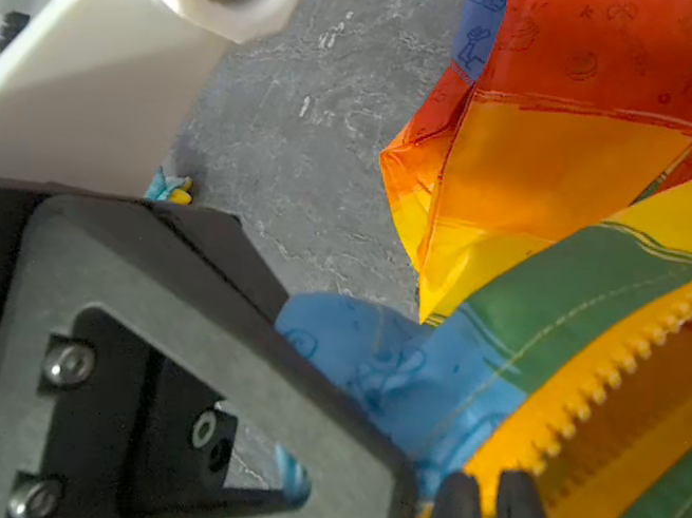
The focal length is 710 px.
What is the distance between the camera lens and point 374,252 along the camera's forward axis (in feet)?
1.370

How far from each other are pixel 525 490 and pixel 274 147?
0.439 metres

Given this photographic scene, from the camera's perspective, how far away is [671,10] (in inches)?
10.15

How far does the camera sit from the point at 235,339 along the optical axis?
13.1 cm

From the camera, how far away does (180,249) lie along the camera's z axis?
0.481 feet

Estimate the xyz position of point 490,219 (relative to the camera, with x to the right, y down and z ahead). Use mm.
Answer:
(67, -17, 318)

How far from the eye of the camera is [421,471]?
0.124 metres

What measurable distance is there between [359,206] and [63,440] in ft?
0.993

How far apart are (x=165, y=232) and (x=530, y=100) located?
19.4 centimetres

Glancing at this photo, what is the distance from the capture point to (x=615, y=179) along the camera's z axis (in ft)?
0.949

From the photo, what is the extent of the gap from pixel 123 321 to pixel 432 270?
0.216 meters

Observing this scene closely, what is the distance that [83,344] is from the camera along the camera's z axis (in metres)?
0.144

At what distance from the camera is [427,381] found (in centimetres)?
13.0

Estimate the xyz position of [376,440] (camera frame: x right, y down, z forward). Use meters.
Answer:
(0.006, 0.027, 0.125)

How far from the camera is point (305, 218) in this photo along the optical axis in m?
0.468

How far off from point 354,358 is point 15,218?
0.065m

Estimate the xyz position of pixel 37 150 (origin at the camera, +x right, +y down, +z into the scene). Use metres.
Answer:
(-0.062, -0.023, 0.161)
